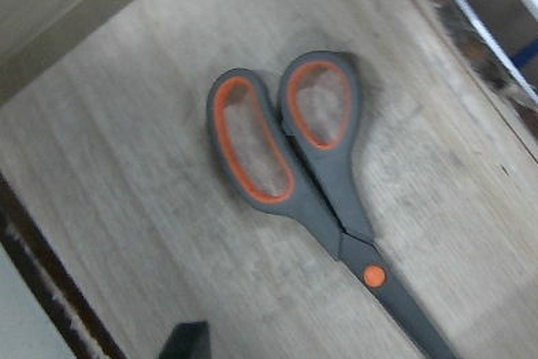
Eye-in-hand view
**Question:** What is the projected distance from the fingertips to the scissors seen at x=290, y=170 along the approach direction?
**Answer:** 0.14 meters

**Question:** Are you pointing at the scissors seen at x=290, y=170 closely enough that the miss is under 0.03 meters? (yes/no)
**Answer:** No

